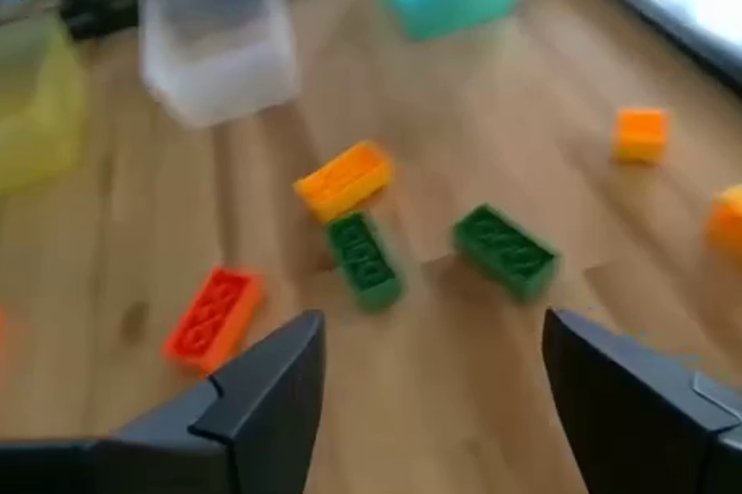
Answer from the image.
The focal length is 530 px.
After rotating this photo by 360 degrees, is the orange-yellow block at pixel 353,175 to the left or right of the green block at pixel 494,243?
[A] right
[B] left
B
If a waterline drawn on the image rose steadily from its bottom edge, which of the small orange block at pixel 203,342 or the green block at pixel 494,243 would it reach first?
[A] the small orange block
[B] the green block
A
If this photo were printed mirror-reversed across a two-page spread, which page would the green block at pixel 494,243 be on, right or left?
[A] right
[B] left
B
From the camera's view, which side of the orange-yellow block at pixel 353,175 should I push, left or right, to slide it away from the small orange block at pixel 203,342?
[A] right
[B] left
B
